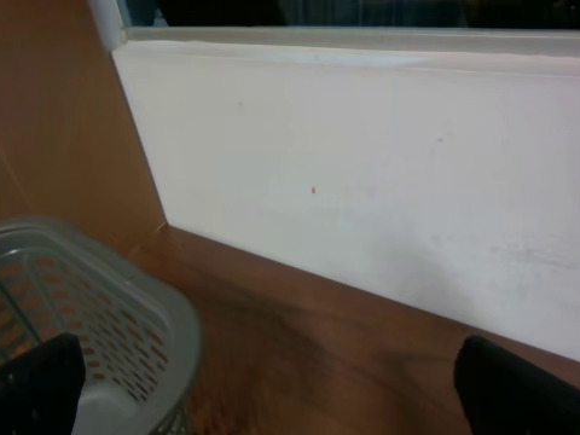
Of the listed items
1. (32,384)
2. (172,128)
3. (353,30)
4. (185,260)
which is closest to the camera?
(32,384)

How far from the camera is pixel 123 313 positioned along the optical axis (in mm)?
324

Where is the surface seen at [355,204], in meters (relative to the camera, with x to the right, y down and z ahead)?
(0.091, -0.018, 0.554)

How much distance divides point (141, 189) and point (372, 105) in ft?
1.556

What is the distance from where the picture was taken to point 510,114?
0.397m

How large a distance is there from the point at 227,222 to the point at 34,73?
37.5 centimetres

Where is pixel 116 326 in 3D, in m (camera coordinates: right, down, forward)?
(-0.163, 0.103, 0.357)

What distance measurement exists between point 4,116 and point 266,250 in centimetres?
44.3

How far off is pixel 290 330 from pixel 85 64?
506mm

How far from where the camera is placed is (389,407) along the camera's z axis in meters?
0.486

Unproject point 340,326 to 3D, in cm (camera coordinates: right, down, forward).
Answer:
(7.3, 16.2, 58.7)

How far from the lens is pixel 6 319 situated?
1.285ft

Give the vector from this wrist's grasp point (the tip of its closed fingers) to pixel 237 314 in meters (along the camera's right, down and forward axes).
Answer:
(-0.077, 0.120, 0.523)

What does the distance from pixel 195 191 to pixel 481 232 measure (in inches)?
18.35

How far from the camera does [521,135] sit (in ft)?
1.325

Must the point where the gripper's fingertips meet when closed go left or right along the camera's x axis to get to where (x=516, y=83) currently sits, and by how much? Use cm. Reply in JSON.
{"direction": "right", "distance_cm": 22.0}

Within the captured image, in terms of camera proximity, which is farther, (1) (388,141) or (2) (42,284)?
(1) (388,141)

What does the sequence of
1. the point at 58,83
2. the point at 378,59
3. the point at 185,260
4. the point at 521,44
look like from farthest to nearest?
the point at 185,260 → the point at 58,83 → the point at 378,59 → the point at 521,44

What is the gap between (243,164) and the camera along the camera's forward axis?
61.5 cm

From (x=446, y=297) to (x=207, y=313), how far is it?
361 mm

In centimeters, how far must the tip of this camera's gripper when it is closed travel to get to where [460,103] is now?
39.6

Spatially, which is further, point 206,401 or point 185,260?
point 185,260

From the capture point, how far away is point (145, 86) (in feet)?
2.023

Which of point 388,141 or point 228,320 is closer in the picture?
point 388,141

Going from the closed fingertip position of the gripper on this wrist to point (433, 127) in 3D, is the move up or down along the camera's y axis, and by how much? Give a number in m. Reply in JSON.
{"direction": "up", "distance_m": 0.133}

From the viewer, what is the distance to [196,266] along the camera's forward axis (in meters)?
0.712

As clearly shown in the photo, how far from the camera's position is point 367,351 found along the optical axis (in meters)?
0.550
